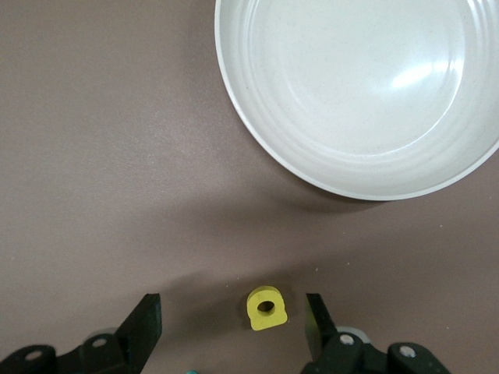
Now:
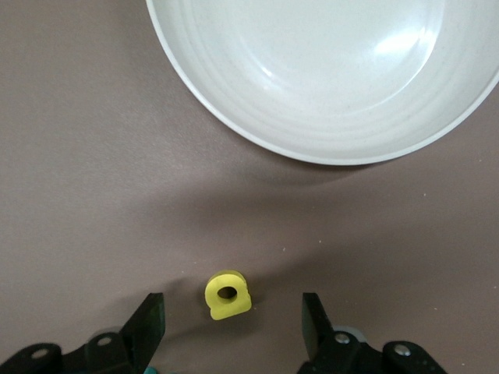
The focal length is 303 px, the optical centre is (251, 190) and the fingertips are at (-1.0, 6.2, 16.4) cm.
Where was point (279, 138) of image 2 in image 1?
[310, 168]
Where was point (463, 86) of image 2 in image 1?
[479, 134]
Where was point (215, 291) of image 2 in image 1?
[256, 305]
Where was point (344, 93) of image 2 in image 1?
[373, 134]
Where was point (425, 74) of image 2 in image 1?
[445, 121]
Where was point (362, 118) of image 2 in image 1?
[388, 157]
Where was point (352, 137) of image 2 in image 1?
[379, 175]
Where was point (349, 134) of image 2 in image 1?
[377, 172]
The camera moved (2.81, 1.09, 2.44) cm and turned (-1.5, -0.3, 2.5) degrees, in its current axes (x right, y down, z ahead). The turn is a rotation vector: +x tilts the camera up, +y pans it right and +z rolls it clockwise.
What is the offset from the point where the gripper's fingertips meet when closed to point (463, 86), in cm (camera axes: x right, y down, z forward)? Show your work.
Same point in image 1: (479, 134)
Lens distortion: small
Without the rotation = (479, 134) rotated by (1.5, 0.3, -2.5) degrees = (480, 115)
Disparity in y = 115 - 86 = 29 px
Pixels from centre = 115 - 190 = -75 px
Depth = (focal length * move down - pixels from centre * move ahead) / disparity = (303 * 1.09 - (-75) * 2.44) / 29 = (330.27 - (-183)) / 29 = 513.27 / 29 = 17.7 cm
Right of the camera ≈ 12.5 cm
Down from the camera ≈ -6.2 cm
Offset = (right, down, depth) - fingertips = (12.5, -6.2, 17.7) - (-1.0, 6.2, 16.4) = (13.5, -12.4, 1.3) cm
Is that point where the fingertips would close? no
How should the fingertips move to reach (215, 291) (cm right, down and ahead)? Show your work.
Same point in image 1: (256, 305)
Lens distortion: small
Without the rotation = (256, 305) rotated by (1.5, 0.3, -2.5) degrees = (262, 296)
Disparity in x = 262 - 215 = 47 px
Pixels from centre = 262 - 251 = 11 px
Depth = (focal length * move right - pixels from centre * move ahead) / disparity = (303 * 2.81 - 11 * 2.44) / 47 = (851.43 - 26.84) / 47 = 824.59 / 47 = 17.5 cm
Right of the camera = (x - centre x) * depth / focal length = (215 - 251) * 17.5 / 303 = -2.1 cm
Down from the camera = (y - centre y) * depth / focal length = (291 - 190) * 17.5 / 303 = 5.8 cm
Offset = (right, down, depth) - fingertips = (-2.1, 5.8, 17.5) - (-1.0, 6.2, 16.4) = (-1.1, -0.4, 1.1) cm
Is that point where the fingertips would close? maybe
